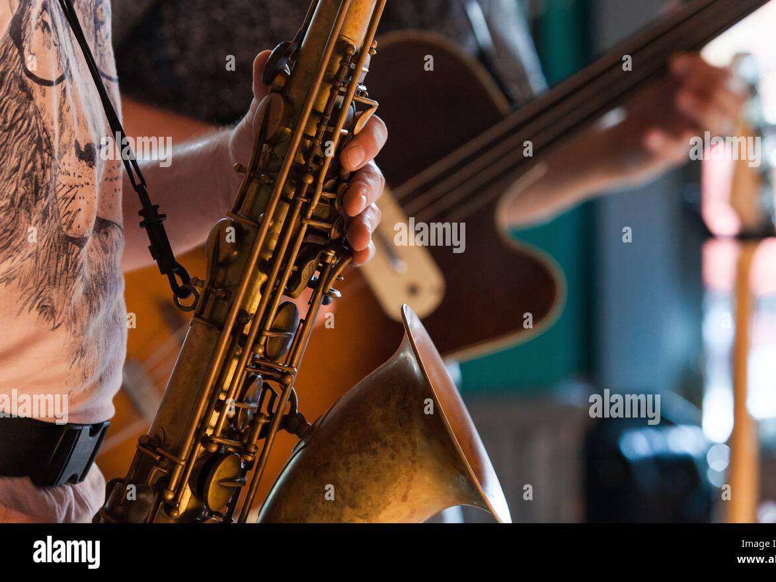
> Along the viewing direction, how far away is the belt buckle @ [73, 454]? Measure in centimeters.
80.1cm
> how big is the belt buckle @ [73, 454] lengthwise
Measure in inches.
2.1in
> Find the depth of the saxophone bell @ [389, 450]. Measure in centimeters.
85.5cm
